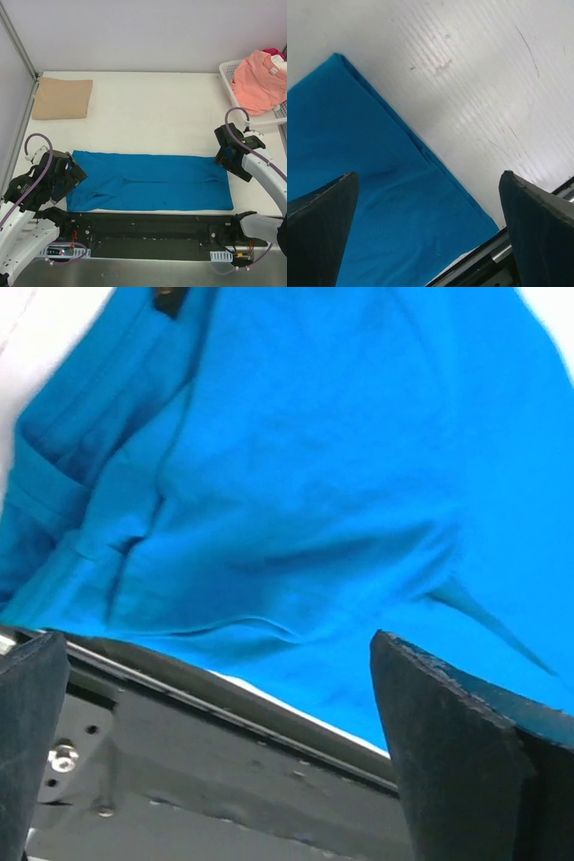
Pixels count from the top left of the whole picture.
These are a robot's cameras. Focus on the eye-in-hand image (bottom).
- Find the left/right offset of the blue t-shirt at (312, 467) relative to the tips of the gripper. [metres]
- Right by 0.045 metres.
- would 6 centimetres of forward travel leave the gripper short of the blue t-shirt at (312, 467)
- Yes.
